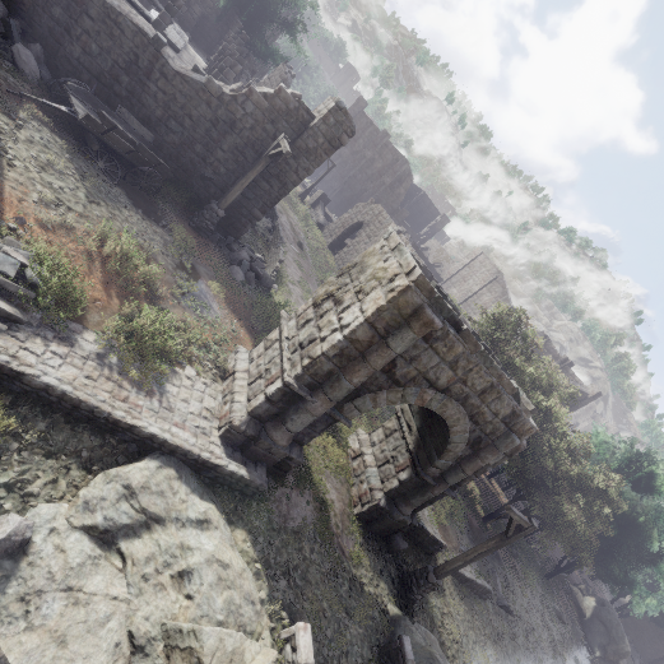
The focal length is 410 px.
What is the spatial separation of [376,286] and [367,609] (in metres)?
8.26

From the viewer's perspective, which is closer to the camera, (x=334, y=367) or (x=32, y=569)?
(x=32, y=569)

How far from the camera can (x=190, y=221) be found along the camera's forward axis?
53.1 ft

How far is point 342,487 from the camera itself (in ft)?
42.8

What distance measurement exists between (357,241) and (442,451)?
82.5 feet

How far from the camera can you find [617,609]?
134ft

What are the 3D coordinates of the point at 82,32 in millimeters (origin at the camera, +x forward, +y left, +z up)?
(13784, 7648, 9201)

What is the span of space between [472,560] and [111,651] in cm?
987

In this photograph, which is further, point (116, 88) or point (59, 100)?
point (116, 88)

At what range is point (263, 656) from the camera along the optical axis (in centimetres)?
714

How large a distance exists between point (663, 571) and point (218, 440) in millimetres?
32375

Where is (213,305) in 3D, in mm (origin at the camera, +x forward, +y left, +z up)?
(13280, 3697, 803)

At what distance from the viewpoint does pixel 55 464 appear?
721 cm

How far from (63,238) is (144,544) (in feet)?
22.5

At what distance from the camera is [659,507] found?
89.3 feet

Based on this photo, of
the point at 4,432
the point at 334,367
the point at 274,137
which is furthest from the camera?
the point at 274,137

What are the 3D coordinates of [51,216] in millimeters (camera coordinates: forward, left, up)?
(9782, 6241, 2560)

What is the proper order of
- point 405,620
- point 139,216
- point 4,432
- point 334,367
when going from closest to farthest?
point 4,432 < point 334,367 < point 405,620 < point 139,216

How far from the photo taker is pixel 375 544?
1284 cm

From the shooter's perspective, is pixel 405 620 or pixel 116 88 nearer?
pixel 405 620

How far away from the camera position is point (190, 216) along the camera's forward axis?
16.4 m

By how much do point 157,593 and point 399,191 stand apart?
2265 inches

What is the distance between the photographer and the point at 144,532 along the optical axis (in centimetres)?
758
